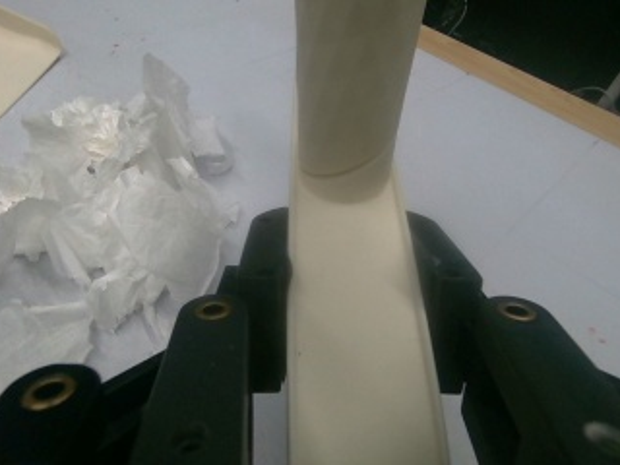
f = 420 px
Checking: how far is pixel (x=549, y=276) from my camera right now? 0.231 m.
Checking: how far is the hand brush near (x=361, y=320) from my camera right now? 0.081 m.
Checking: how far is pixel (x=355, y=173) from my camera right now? 0.103 m.
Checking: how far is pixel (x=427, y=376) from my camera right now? 0.074 m.
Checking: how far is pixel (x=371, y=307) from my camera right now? 0.083 m.
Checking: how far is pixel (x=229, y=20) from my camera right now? 0.398 m.
